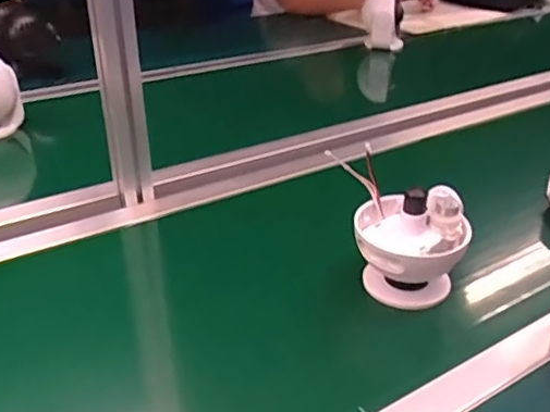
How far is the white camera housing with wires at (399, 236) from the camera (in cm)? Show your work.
Edge pixels: (367, 141), (417, 310)
Actual span ~ 18.6 cm
Apparent span = sqrt((417 - 367)**2 + (310 - 141)**2) = 176 px
Focal length ~ 620 px
Depth = focal length * actual span / apparent span = 620 * 18.6 / 176 = 65.5 cm
